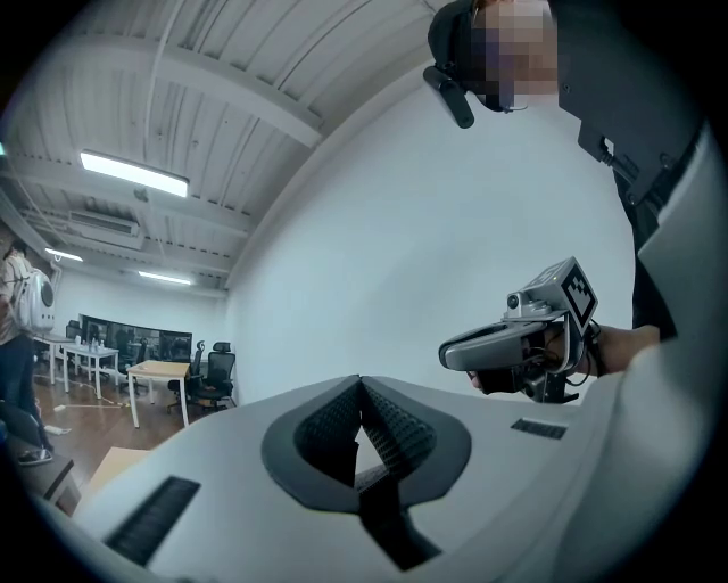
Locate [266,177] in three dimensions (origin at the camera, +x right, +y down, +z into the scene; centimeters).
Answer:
(-115.9, -137.1, 170.1)

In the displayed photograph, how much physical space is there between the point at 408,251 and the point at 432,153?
0.496m

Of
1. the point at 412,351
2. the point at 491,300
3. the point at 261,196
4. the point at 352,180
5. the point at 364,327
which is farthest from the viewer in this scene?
the point at 261,196

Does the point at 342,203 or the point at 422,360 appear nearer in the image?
the point at 422,360

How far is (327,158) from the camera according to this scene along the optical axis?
1265 mm

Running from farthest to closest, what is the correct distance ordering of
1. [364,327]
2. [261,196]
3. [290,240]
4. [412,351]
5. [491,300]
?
[261,196], [290,240], [364,327], [412,351], [491,300]

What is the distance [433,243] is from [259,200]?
2510 millimetres

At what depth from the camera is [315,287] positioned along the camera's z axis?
3.359 ft

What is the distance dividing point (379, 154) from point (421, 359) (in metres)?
1.091

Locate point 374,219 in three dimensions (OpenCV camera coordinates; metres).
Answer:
(0.059, -0.342, 0.789)

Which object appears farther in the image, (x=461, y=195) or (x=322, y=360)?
(x=322, y=360)

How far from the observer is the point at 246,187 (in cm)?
177.7

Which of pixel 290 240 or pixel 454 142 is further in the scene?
pixel 290 240

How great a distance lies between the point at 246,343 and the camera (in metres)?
2.002

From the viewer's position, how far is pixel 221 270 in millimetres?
3434

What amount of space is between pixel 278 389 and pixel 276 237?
1500 mm

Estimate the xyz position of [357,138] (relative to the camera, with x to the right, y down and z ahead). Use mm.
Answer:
(-36, -1154, 1053)

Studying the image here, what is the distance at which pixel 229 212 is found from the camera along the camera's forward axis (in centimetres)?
205.1

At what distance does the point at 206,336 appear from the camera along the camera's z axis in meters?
3.817

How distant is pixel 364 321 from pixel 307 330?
0.465 m

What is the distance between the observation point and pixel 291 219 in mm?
1518

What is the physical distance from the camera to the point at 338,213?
1001 mm

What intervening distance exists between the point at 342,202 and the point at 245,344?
225.2cm
